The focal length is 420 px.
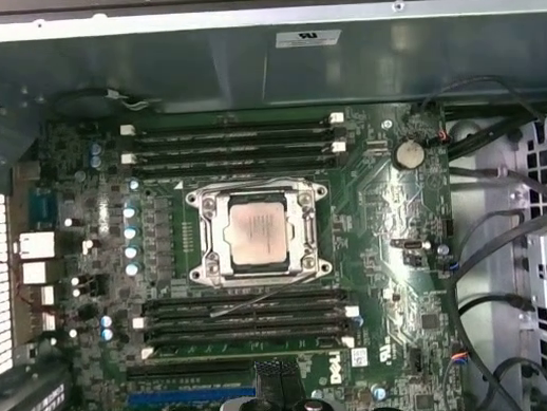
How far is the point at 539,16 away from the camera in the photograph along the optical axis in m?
0.171

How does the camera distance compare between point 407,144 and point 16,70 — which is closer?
point 16,70

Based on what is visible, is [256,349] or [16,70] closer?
[16,70]

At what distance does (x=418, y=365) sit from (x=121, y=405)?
0.707ft

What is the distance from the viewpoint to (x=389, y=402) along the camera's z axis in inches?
12.01

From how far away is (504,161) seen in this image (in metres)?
0.334

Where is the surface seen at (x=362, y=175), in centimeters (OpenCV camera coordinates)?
(6.5, -2.2, 31.1)

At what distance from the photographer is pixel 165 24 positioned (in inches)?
6.23

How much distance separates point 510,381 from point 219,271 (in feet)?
0.785

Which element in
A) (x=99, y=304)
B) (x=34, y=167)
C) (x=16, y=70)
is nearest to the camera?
(x=16, y=70)

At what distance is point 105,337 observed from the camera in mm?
289

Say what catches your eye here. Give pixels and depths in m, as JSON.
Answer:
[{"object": "thin metal lever", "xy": [267, 296], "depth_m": 0.301}, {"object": "motherboard socket", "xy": [201, 200], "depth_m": 0.300}, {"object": "cpu", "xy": [257, 231], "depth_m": 0.297}]

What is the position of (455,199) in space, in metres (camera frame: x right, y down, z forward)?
(0.139, -0.005, 0.327)

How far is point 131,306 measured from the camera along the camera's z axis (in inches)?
11.74

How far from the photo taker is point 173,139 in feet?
0.996

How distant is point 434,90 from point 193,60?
6.84 inches

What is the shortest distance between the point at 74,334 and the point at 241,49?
222 mm

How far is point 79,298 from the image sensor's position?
29.5 centimetres
